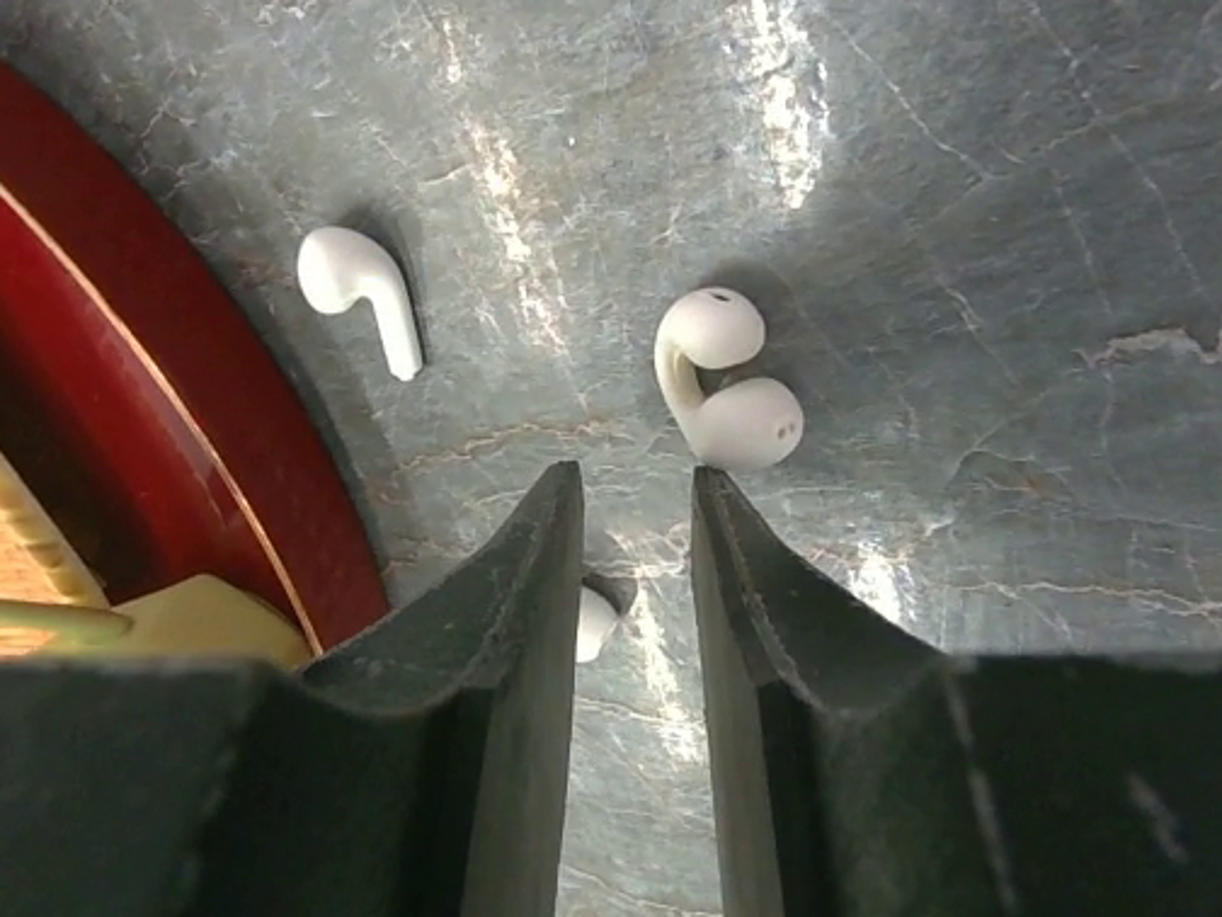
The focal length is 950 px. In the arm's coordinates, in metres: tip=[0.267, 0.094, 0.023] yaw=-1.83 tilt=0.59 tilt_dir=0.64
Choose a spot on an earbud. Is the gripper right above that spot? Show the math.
Earbud: pixel (747, 425)
Going straight down, the gripper lands at: (678, 440)
Error right in the picture ~ 0.015 m
Error up in the picture ~ 0.011 m
Picture right, in the arm's axes = (cos(yaw), sin(yaw)) = (cos(-1.83), sin(-1.83)) = (-0.256, -0.967)
Picture up, in the arm's axes = (-sin(yaw), cos(yaw)) = (0.967, -0.256)
Move = error right * picture right + error up * picture up = 0.015 * (-0.256, -0.967) + 0.011 * (0.967, -0.256) = (0.007, -0.017) m
Target = tip + move = (0.267, 0.094) + (0.007, -0.017) = (0.274, 0.077) m
Length of the move = sqrt(0.007**2 + (-0.017)**2) = 0.018 m
Lined up (within 0.02 m)? 0.018 < 0.02, so yes
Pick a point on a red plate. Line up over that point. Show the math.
Red plate: pixel (64, 306)
Going straight down, the gripper lands at: (678, 440)
Error right in the picture ~ -0.161 m
Error up in the picture ~ -0.008 m (measured in the arm's xy plane; from this camera angle, the point appears above the landing spot)
Picture right, in the arm's axes = (cos(yaw), sin(yaw)) = (cos(-1.83), sin(-1.83)) = (-0.256, -0.967)
Picture up, in the arm's axes = (-sin(yaw), cos(yaw)) = (0.967, -0.256)
Move = error right * picture right + error up * picture up = -0.161 * (-0.256, -0.967) + (-0.008) * (0.967, -0.256) = (0.033, 0.158) m
Target = tip + move = (0.267, 0.094) + (0.033, 0.158) = (0.300, 0.252) m
Length of the move = sqrt(0.033**2 + 0.158**2) = 0.161 m
Lined up already (within 0.02 m)? 0.161 >= 0.02, so no
